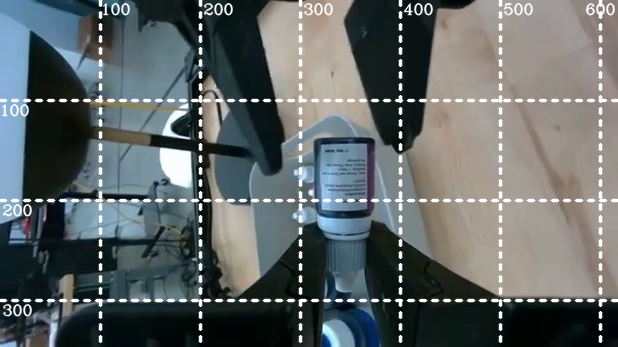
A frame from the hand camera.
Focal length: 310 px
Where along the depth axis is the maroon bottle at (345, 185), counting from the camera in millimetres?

Somewhere near 87 mm.

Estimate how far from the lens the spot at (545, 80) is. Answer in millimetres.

Roughly 207 mm.

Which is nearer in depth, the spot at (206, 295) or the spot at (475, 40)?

The spot at (475, 40) is in front.

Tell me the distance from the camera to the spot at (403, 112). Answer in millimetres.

Depth: 88 mm.

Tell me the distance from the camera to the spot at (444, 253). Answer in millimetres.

Roughly 247 mm.

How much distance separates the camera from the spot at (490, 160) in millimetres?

Somewhere near 228 mm.

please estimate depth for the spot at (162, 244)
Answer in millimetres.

That's 2914 mm.

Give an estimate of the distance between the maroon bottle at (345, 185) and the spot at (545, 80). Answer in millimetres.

It comes to 201 mm.

